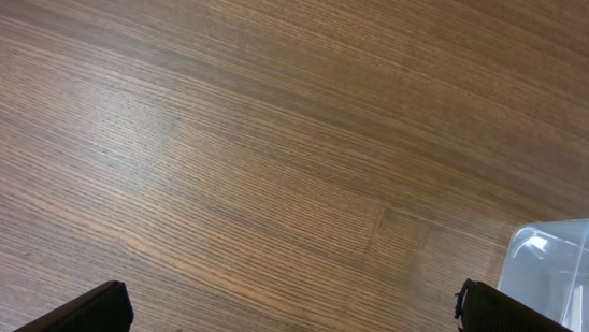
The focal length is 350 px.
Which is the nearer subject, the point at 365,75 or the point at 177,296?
the point at 177,296

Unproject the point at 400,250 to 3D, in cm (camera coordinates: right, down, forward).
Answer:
(7.8, 6.2, 25.4)

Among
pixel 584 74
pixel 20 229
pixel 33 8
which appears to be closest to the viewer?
pixel 20 229

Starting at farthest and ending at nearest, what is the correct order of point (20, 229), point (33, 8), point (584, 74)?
point (584, 74), point (33, 8), point (20, 229)

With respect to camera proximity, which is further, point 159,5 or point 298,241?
point 159,5

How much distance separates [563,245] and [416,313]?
5.18 inches

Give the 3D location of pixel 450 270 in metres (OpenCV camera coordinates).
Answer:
(0.116, 0.077, 0.255)

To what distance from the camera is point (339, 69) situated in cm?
27.4

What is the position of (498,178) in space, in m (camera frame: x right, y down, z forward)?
(0.160, 0.010, 0.270)

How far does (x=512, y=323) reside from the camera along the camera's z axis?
0.237 feet

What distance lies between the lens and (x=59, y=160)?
24.4 cm

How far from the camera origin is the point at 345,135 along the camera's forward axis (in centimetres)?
26.5

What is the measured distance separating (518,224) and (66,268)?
12.99 inches

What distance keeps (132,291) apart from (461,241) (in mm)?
238

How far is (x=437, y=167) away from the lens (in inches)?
10.54

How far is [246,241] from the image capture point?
246 millimetres

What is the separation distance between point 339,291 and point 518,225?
15.0 cm

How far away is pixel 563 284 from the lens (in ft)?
0.856

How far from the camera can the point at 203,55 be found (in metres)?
0.266

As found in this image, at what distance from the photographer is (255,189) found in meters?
0.252

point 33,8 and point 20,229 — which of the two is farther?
point 33,8

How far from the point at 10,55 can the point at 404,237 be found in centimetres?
31.6

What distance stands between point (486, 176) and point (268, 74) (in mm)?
187
